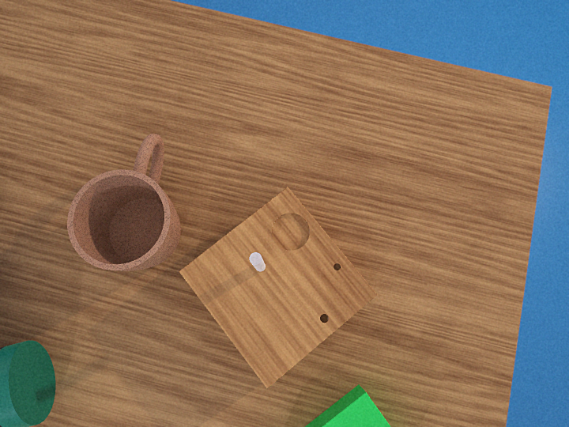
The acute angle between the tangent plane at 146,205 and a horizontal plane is 0 deg.
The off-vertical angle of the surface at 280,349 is 90 deg.
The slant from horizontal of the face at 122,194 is 83 deg.
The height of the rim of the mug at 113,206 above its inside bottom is 6 centimetres.
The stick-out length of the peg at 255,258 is 7 centimetres.
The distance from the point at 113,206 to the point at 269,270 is 15 centimetres.
